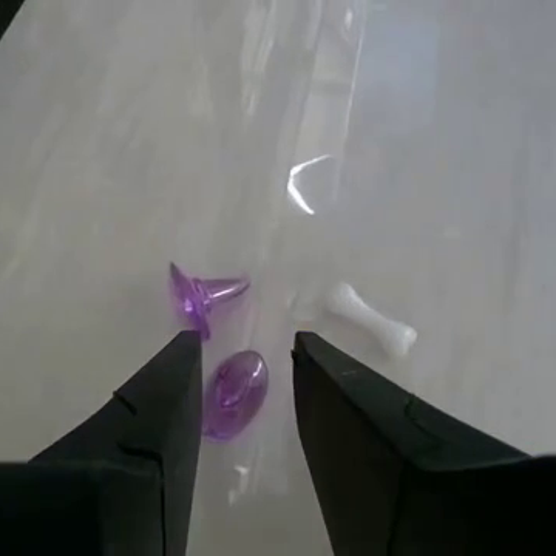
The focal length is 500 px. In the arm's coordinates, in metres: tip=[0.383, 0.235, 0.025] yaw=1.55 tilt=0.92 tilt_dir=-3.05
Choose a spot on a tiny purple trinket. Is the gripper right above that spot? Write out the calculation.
Tiny purple trinket: at (238, 383)
Where the gripper would land: (264, 395)
Offset right in the image ≈ -0.006 m
Offset up in the image ≈ 0.003 m
Image right, in the arm's axes = (cos(yaw), sin(yaw)) = (cos(1.55), sin(1.55)) = (0.021, 1.000)
Image up, in the arm's axes = (-sin(yaw), cos(yaw)) = (-1.000, 0.021)
Move = offset right × image right + offset up × image up = -0.006 × (0.021, 1.000) + 0.003 × (-1.000, 0.021) = (-0.003, -0.006) m
Goal = tip + move = (0.383, 0.235) + (-0.003, -0.006) = (0.380, 0.229) m
Length of the move = √((-0.003)² + (-0.006)²) = 0.007 m
Lined up (within 0.02 m)? 0.007 < 0.02, so yes
